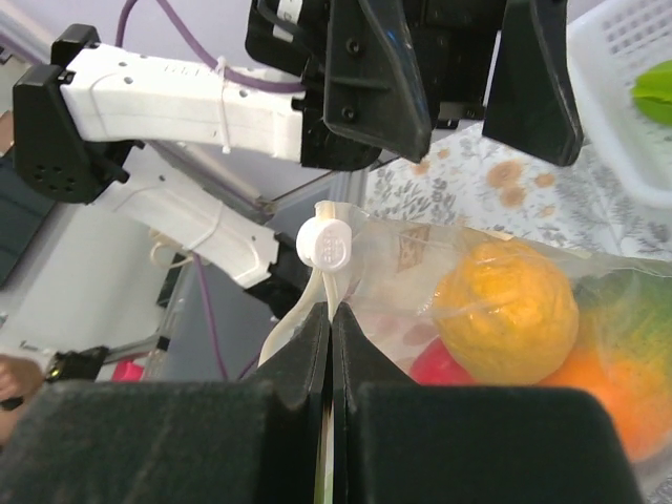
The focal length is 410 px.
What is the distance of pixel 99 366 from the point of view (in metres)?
1.008

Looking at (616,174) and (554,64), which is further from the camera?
(616,174)

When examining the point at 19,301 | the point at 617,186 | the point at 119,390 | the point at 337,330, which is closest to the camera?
the point at 119,390

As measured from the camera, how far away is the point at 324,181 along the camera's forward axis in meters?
0.805

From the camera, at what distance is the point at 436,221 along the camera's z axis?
1.827 feet

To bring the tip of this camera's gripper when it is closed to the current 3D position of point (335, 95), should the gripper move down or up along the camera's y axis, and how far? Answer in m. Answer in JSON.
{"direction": "up", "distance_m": 0.097}

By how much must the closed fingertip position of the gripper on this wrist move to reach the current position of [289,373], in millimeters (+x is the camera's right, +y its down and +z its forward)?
(-8, 4, -67)

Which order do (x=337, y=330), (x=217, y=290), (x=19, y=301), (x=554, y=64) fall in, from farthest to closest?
1. (x=19, y=301)
2. (x=217, y=290)
3. (x=554, y=64)
4. (x=337, y=330)

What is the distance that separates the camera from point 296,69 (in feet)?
0.948

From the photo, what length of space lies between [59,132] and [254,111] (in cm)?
15.1

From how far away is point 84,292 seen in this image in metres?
2.081

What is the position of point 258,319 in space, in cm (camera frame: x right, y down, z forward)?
(-13.3, 10.8, 70.9)

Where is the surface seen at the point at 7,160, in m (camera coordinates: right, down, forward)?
(-1.520, -0.446, 1.886)

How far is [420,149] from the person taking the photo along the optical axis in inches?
5.68

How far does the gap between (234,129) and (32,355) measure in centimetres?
93.1

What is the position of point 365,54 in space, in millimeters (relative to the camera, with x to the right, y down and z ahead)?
(14, -93, 189)

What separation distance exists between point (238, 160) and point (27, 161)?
495mm

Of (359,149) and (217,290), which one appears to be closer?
(359,149)

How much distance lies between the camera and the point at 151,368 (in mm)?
867

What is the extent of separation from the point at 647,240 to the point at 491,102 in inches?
10.94

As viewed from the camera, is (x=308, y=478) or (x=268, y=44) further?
(x=268, y=44)

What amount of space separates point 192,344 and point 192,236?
1.440ft

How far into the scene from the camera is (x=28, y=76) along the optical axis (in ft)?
0.938

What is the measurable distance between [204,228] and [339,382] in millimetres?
394

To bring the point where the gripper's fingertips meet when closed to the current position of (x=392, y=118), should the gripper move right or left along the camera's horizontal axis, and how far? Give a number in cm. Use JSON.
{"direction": "right", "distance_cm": 2.4}

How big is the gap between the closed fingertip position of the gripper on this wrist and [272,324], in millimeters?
545

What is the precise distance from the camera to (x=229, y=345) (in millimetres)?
729
